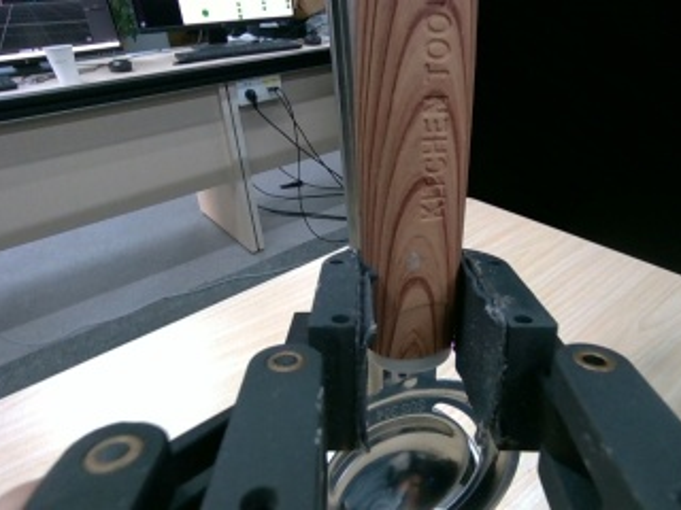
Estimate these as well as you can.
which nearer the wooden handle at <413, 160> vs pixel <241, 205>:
wooden handle at <413, 160>
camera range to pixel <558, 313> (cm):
49
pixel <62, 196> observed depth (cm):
142
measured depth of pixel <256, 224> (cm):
184
